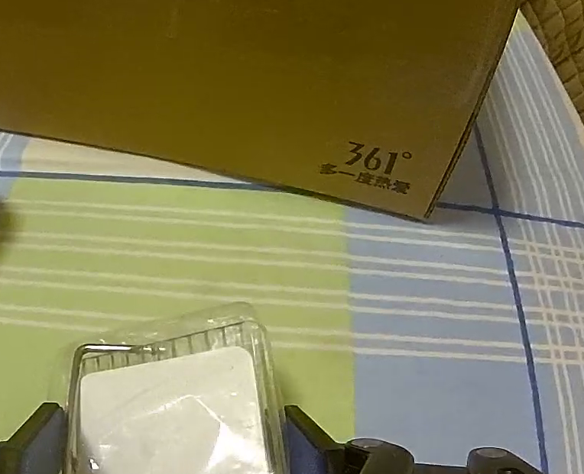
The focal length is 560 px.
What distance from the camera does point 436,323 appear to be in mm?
219

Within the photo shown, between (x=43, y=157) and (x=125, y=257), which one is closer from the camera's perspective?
(x=125, y=257)

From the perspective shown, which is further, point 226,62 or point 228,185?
point 228,185

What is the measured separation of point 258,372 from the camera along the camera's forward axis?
0.14 meters

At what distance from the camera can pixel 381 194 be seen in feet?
0.78

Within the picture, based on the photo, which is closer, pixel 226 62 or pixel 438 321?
pixel 226 62

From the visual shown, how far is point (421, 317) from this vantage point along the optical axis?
0.22 metres

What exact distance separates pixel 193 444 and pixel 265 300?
0.10 meters

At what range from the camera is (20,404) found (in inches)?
6.86

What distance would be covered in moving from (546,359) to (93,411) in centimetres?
17.7

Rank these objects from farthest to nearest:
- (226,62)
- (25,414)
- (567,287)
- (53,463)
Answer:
1. (567,287)
2. (226,62)
3. (25,414)
4. (53,463)

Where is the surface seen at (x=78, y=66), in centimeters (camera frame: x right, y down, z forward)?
(-8.2, -6.9, 20.8)

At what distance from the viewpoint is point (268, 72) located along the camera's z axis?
198mm

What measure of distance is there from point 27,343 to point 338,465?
13.8 centimetres

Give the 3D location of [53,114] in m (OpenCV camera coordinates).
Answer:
(-0.103, -0.056, 0.233)

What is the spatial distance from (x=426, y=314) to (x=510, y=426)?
55mm

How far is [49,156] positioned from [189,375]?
155mm

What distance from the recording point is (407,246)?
24.0cm

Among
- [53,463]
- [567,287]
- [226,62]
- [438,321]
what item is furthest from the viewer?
[567,287]

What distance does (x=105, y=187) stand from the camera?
0.775 ft

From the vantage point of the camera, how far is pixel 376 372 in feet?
0.67

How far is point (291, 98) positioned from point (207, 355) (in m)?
0.11

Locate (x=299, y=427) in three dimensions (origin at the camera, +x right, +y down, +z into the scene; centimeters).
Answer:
(0.2, 4.1, 11.9)
